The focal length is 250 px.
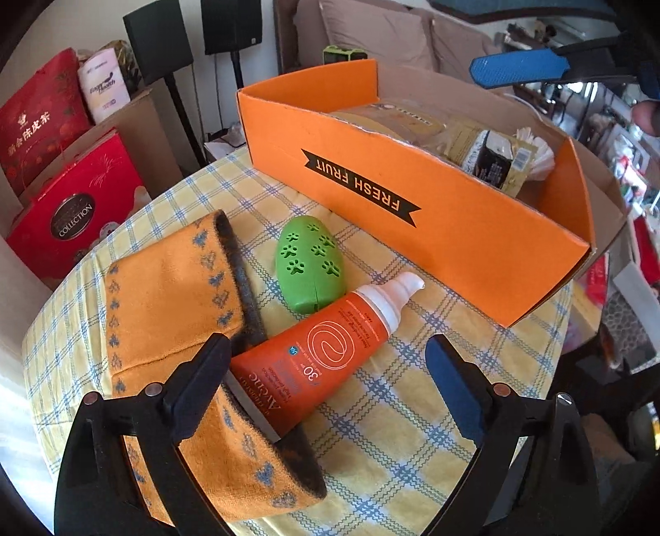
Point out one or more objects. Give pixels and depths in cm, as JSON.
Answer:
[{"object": "folded orange cloth", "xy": [173, 297], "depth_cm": 15.5}, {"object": "orange tube", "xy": [314, 359], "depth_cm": 11.9}]

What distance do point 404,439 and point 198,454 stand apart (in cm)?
11.4

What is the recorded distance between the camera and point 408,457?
106 mm

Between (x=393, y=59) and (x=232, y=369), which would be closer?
(x=232, y=369)

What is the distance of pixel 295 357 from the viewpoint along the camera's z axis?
0.391 feet

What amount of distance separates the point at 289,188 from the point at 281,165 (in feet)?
0.087

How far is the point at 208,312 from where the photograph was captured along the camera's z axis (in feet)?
0.507

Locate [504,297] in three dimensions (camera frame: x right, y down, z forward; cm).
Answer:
(11.0, 2.0, 13.0)

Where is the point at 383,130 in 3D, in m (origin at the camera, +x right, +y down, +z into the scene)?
(0.043, -0.106, 0.176)

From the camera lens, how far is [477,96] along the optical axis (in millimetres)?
238

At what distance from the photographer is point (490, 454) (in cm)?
4.0

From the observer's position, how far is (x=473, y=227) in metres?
0.117

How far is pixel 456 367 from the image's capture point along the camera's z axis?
3.14 inches

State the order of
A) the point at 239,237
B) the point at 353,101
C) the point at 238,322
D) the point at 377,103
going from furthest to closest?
1. the point at 353,101
2. the point at 377,103
3. the point at 239,237
4. the point at 238,322

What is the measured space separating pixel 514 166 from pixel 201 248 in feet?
1.015

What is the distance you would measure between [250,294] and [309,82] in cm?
24.4

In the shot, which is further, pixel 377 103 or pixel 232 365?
pixel 377 103

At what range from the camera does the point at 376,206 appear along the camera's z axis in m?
0.166
